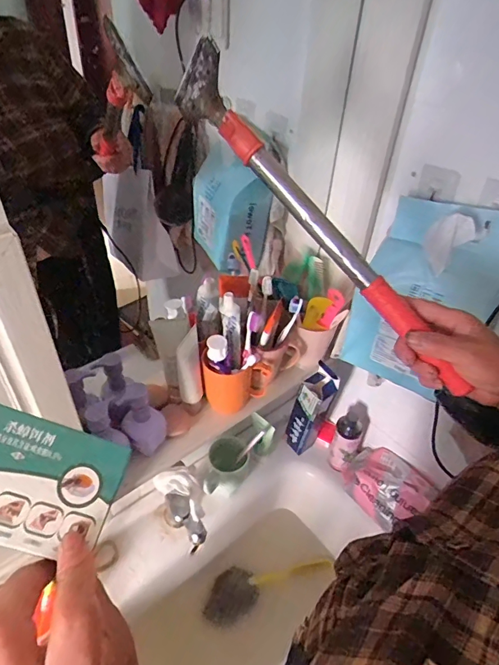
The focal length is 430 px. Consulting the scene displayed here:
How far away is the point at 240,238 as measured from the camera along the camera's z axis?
2.736 ft

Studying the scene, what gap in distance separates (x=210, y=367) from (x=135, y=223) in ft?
2.098

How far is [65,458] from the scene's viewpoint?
0.742 ft

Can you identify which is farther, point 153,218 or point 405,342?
point 153,218

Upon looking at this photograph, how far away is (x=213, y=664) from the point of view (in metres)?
0.774

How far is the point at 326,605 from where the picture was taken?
1.214 feet

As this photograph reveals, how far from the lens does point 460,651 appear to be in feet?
0.642

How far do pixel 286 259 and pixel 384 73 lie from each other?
14.22 inches

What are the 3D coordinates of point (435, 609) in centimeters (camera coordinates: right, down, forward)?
(9.4, 14.0, 21.7)

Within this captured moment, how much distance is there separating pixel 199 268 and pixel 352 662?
1060 millimetres

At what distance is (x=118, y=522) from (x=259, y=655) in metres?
0.359

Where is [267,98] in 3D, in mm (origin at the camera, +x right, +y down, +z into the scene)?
(35, -448, 818)

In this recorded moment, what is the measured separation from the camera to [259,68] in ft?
2.605

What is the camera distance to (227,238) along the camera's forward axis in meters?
0.844

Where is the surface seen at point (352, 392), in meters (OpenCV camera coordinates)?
(0.217, 0.127, 0.902)

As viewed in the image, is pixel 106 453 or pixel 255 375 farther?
pixel 255 375

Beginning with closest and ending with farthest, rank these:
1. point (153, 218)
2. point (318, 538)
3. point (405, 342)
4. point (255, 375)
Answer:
1. point (405, 342)
2. point (255, 375)
3. point (318, 538)
4. point (153, 218)

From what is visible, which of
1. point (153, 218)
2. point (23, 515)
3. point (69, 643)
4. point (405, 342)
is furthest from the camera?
point (153, 218)

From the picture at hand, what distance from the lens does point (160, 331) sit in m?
0.680

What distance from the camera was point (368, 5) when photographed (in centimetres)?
53.5

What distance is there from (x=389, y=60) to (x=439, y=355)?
40.2 cm

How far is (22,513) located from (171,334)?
483 millimetres
